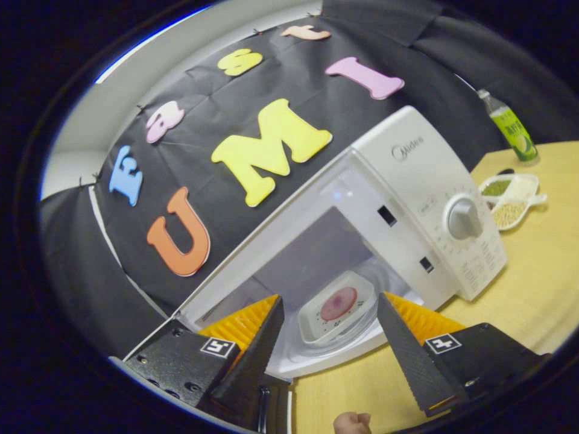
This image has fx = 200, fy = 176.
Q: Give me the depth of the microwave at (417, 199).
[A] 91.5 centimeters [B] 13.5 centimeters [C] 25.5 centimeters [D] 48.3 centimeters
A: [B] 13.5 centimeters
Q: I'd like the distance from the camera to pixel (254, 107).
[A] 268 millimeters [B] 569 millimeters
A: [B] 569 millimeters
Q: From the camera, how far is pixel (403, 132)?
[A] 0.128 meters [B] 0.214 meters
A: [A] 0.128 meters
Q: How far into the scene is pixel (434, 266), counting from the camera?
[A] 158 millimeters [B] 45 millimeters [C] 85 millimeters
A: [A] 158 millimeters
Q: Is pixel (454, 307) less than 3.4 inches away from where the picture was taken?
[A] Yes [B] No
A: [B] No
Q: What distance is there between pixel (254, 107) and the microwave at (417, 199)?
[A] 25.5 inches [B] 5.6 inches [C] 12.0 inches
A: [A] 25.5 inches
